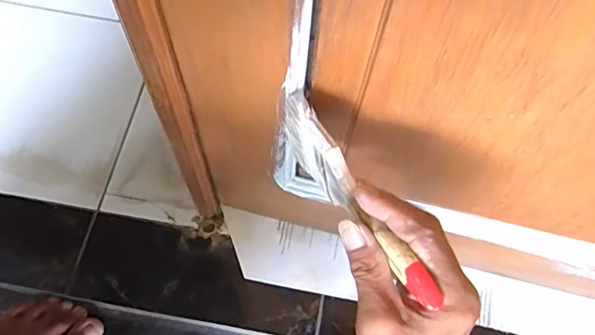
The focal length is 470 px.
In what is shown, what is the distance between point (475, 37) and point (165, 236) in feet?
1.47

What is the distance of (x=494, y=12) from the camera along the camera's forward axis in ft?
0.80

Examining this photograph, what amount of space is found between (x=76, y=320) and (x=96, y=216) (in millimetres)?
128

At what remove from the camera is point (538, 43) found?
10.07 inches

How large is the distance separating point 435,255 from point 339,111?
0.476 feet

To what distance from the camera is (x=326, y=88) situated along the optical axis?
13.82 inches

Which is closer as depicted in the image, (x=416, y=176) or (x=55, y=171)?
(x=416, y=176)

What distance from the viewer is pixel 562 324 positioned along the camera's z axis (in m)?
0.57

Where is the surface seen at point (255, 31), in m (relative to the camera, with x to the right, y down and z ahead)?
(-0.026, -0.084, 0.294)

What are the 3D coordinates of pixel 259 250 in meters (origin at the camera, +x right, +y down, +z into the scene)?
(-0.047, 0.104, 0.587)

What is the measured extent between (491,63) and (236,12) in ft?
0.50

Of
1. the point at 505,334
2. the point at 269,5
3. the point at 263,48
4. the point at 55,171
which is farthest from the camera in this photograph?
the point at 55,171

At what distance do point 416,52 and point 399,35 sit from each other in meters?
0.02

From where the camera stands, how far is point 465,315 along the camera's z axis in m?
0.26

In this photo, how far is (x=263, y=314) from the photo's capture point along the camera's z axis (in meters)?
0.56

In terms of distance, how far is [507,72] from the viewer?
281mm

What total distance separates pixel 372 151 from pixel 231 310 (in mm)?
280

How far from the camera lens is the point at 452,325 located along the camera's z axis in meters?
0.26

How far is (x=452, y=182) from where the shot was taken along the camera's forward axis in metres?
0.41

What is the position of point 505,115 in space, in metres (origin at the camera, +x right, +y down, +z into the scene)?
(0.138, -0.035, 0.314)

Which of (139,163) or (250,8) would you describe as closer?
(250,8)

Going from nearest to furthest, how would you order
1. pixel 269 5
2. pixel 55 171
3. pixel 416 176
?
pixel 269 5 < pixel 416 176 < pixel 55 171

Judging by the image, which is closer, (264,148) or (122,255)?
(264,148)
